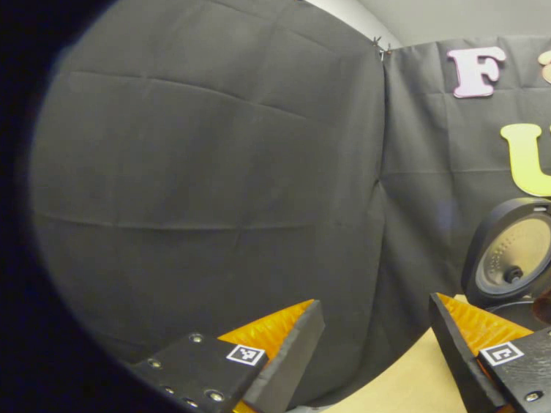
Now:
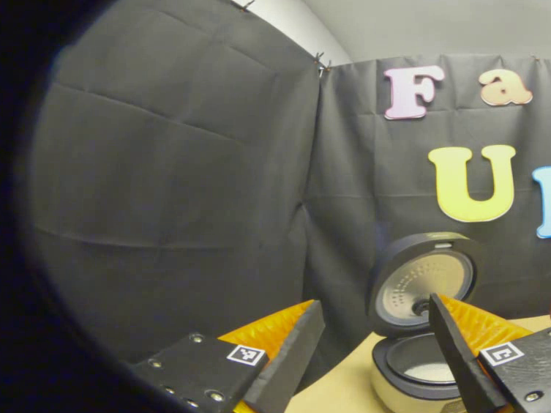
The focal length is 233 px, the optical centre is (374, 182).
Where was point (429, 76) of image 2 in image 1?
[492, 57]
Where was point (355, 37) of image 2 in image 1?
[403, 25]
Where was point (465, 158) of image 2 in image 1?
[535, 134]
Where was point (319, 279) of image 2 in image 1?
[396, 254]
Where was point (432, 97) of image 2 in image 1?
[498, 77]
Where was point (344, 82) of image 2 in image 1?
[408, 63]
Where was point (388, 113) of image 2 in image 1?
[457, 92]
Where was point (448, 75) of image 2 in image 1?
[509, 56]
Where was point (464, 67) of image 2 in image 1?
[522, 48]
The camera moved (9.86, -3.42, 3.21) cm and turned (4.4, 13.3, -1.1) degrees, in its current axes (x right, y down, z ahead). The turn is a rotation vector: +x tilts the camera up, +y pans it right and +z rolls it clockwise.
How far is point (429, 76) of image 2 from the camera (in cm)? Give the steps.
Match in image 1: (492, 57)
Lens distortion: too large to triangulate
Estimated depth ≈ 107.5 cm
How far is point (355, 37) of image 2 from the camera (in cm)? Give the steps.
Match in image 1: (403, 25)
Lens distortion: too large to triangulate
Estimated depth ≈ 247.0 cm
